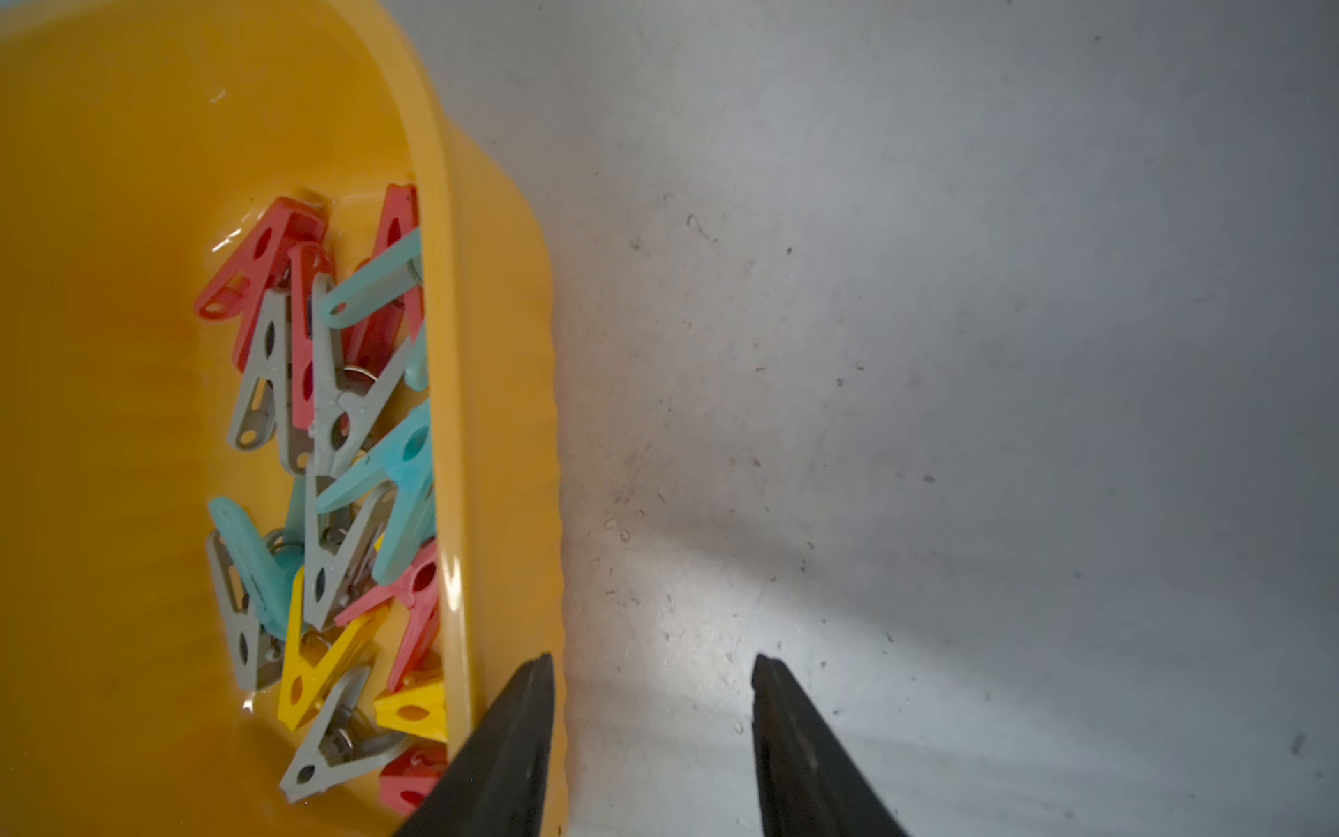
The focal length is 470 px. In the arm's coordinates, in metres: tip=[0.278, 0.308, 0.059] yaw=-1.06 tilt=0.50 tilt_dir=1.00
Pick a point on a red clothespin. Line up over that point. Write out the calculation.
Red clothespin: pixel (290, 222)
Where the gripper would land: (696, 599)
Offset right in the image ≈ -0.136 m
Offset up in the image ≈ 0.109 m
Image right, in the arm's axes = (cos(yaw), sin(yaw)) = (cos(-1.06), sin(-1.06)) = (0.489, -0.872)
Image up, in the arm's axes = (-sin(yaw), cos(yaw)) = (0.872, 0.489)
Move = offset right × image right + offset up × image up = -0.136 × (0.489, -0.872) + 0.109 × (0.872, 0.489) = (0.029, 0.172) m
New position = tip + move = (0.278, 0.308) + (0.029, 0.172) = (0.307, 0.480) m
Distance to move = √(0.029² + 0.172²) = 0.174 m
Already lined up (within 0.02 m)? 0.174 ≥ 0.02, so no
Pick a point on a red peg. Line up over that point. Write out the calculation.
Red peg: pixel (411, 774)
Where the gripper would land: (696, 599)
Offset right in the image ≈ -0.095 m
Offset up in the image ≈ -0.064 m
Image right, in the arm's axes = (cos(yaw), sin(yaw)) = (cos(-1.06), sin(-1.06)) = (0.489, -0.872)
Image up, in the arm's axes = (-sin(yaw), cos(yaw)) = (0.872, 0.489)
Move = offset right × image right + offset up × image up = -0.095 × (0.489, -0.872) + (-0.064) × (0.872, 0.489) = (-0.102, 0.052) m
New position = tip + move = (0.278, 0.308) + (-0.102, 0.052) = (0.176, 0.360) m
Distance to move = √((-0.102)² + 0.052²) = 0.114 m
Already lined up (within 0.02 m)? 0.114 ≥ 0.02, so no
